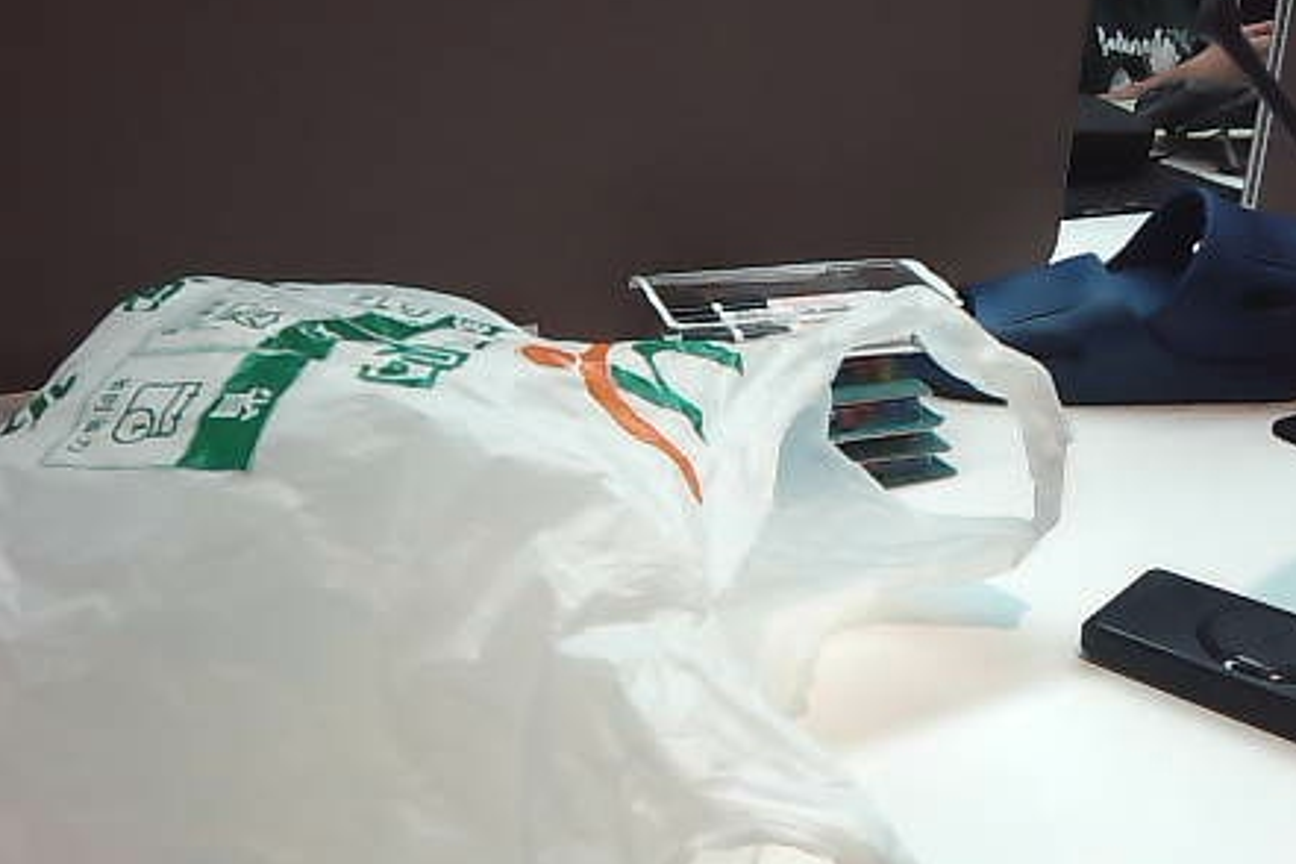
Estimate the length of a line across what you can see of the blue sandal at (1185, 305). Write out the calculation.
True size ≈ 13.7 cm
Edge pixels: (1185, 192), (1185, 401)
Apparent size = 401 − 192 = 209 px
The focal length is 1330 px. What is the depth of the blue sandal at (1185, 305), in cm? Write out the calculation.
Depth = focal length × true size ÷ apparent size = 1330 × 13.7 ÷ 209 = 87.2 cm
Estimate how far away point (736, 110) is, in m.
0.825
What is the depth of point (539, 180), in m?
0.785
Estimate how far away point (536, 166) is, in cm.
78.0
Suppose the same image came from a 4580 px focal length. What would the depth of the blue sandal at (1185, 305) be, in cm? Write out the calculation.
Depth = focal length × true size ÷ apparent size = 4580 × 13.7 ÷ 209 = 300.2 cm
